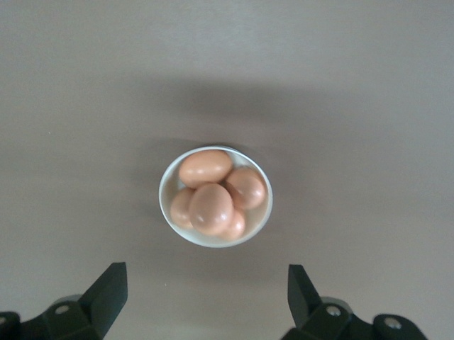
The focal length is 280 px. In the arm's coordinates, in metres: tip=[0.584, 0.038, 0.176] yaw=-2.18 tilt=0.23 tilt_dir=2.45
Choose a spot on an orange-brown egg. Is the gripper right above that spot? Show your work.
Orange-brown egg: at (245, 185)
Going straight down, the gripper lands at: (218, 189)
Error right in the image ≈ 0.027 m
Error up in the image ≈ 0.000 m
Image right, in the arm's axes = (cos(yaw), sin(yaw)) = (cos(-2.18), sin(-2.18)) = (-0.572, -0.820)
Image up, in the arm's axes = (-sin(yaw), cos(yaw)) = (0.820, -0.572)
Move = error right × image right + error up × image up = 0.027 × (-0.572, -0.820) + 0.000 × (0.820, -0.572) = (-0.015, -0.022) m
Goal = tip + move = (0.584, 0.038) + (-0.015, -0.022) = (0.569, 0.016) m
Distance to move = √((-0.015)² + (-0.022)²) = 0.027 m
Lined up (within 0.02 m)? 0.027 ≥ 0.02, so no
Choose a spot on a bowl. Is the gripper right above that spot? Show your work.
Bowl: at (171, 184)
Going straight down, the gripper lands at: (218, 189)
Error right in the image ≈ -0.053 m
Error up in the image ≈ -0.004 m
Image right, in the arm's axes = (cos(yaw), sin(yaw)) = (cos(-2.18), sin(-2.18)) = (-0.572, -0.820)
Image up, in the arm's axes = (-sin(yaw), cos(yaw)) = (0.820, -0.572)
Move = error right × image right + error up × image up = -0.053 × (-0.572, -0.820) + (-0.004) × (0.820, -0.572) = (0.027, 0.046) m
Goal = tip + move = (0.584, 0.038) + (0.027, 0.046) = (0.611, 0.084) m
Distance to move = √(0.027² + 0.046²) = 0.053 m
Lined up (within 0.02 m)? 0.053 ≥ 0.02, so no
